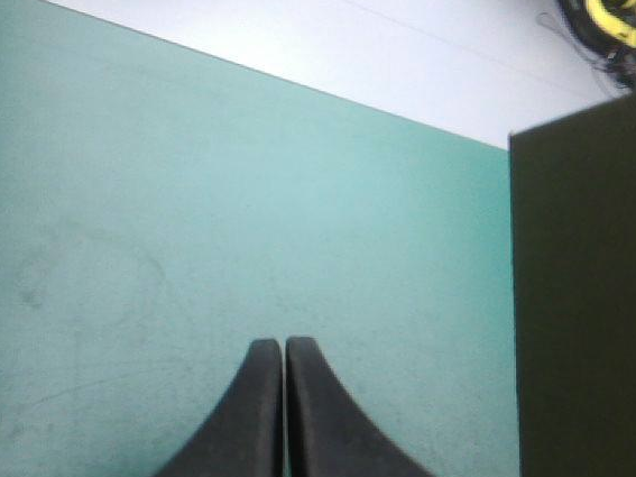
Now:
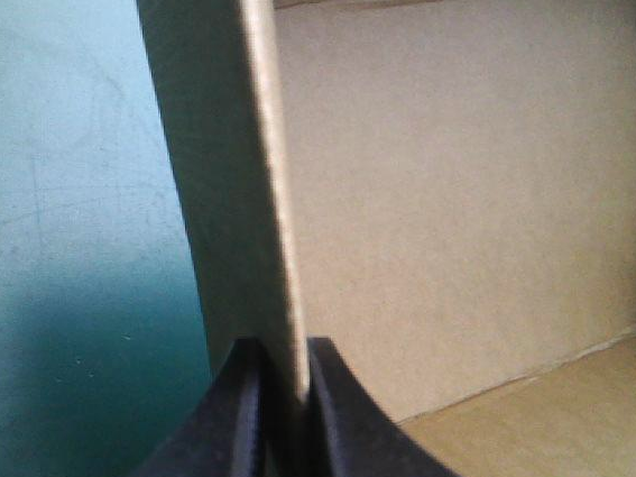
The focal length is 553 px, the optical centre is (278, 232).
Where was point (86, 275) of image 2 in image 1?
[114, 453]
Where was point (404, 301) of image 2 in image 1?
out of view
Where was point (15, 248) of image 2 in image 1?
[51, 425]
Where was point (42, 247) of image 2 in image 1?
[75, 424]
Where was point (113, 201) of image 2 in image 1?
[146, 377]
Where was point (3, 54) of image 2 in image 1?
[64, 241]
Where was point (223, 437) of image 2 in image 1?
on the gripper
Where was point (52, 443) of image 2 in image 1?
out of view
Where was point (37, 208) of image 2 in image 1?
[76, 384]
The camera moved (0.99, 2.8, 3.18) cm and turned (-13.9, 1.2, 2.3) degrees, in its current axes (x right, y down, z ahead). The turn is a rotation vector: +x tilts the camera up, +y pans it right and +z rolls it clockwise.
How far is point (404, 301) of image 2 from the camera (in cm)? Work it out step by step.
Same point in image 1: out of view, so can't triangulate
Depth by eye ~ 21.7 cm
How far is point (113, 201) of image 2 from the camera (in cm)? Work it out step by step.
Same point in image 1: (146, 377)
Lens distortion: small
With the camera's turn undone = (146, 377) rotated by (13.9, -1.2, -2.3) degrees = (141, 245)
Parallax in y = 245 - 201 = 44 px
Pixels from centre = 245 - 232 = 13 px
Depth = (focal length * move down - pixels from centre * move ahead) / parallax = (553 * 2.8 - 13 * 3.18) / 44 = (1548.4 - 41.34) / 44 = 1507.06 / 44 = 34.3 cm
